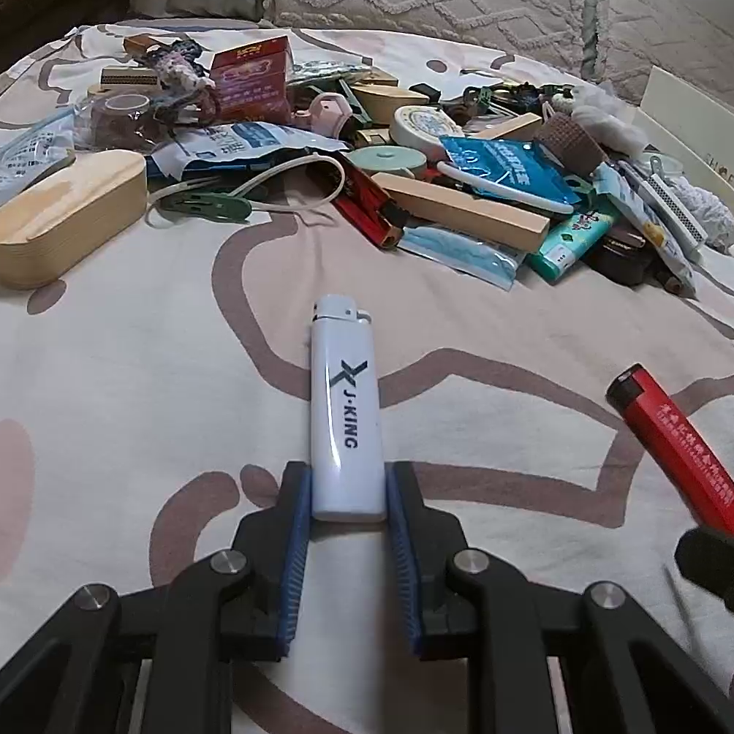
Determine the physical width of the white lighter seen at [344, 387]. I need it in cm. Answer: 1.9 cm or so.
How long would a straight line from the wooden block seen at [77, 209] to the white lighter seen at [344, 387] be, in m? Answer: About 0.125 m.
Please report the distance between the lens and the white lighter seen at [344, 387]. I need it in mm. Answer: Roughly 130 mm.
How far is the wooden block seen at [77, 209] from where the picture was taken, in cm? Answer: Close to 14.5 cm.
